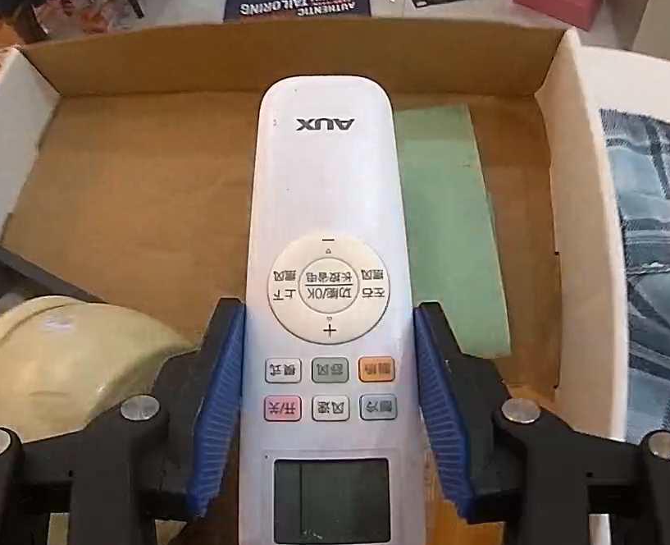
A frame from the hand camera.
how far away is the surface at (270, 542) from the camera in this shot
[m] About 0.104 meters
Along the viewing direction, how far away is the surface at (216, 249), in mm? About 178 millimeters
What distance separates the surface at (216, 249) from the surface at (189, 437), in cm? About 10.8 centimeters
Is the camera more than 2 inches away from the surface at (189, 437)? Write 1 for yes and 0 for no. 1
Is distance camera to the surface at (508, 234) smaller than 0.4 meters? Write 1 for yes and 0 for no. 1
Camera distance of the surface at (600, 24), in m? About 1.120 meters
